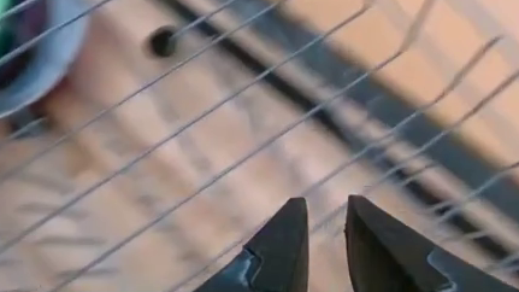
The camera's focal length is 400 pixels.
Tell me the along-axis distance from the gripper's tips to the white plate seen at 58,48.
Looking down the gripper's axis, the fingertips are behind the white plate seen at 58,48 by 0.335 meters.
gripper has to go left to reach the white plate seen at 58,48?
yes
